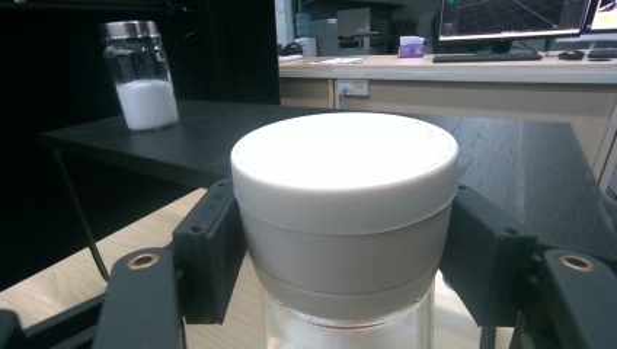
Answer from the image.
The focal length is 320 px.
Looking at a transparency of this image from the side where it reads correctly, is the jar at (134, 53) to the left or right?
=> left
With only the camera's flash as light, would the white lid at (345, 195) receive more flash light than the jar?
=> yes
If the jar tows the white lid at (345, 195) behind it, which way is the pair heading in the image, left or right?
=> left
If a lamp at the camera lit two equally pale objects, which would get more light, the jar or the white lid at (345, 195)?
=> the white lid
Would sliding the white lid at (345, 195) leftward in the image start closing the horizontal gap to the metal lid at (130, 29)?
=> yes
